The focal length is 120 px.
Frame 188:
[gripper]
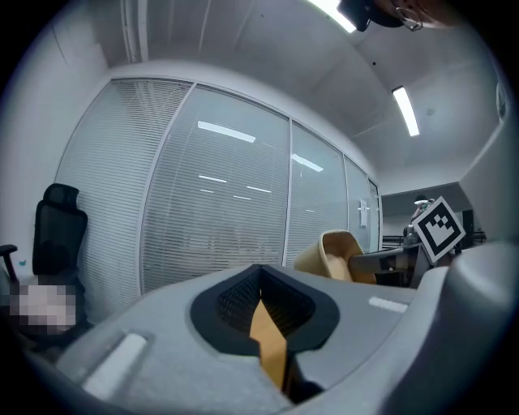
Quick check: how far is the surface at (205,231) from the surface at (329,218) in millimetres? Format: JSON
{"result_mm": 1329}
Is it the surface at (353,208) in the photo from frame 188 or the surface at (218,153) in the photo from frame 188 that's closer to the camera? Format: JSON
{"result": "surface at (218,153) in the photo from frame 188"}
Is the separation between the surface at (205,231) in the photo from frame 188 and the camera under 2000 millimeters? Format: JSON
{"result": true}
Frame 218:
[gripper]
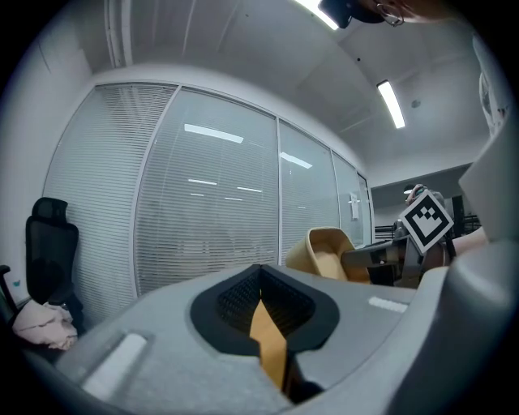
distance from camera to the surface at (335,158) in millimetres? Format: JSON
{"result_mm": 1814}
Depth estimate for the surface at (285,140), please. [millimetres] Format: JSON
{"result_mm": 1283}
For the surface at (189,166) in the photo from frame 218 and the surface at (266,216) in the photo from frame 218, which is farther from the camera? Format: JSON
{"result": "surface at (266,216) in the photo from frame 218"}
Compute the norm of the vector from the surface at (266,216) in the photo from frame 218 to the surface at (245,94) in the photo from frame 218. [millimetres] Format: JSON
{"result_mm": 1392}
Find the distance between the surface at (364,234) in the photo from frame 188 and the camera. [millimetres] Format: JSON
{"result_mm": 1802}
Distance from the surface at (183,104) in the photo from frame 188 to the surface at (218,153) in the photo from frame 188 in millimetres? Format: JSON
{"result_mm": 589}
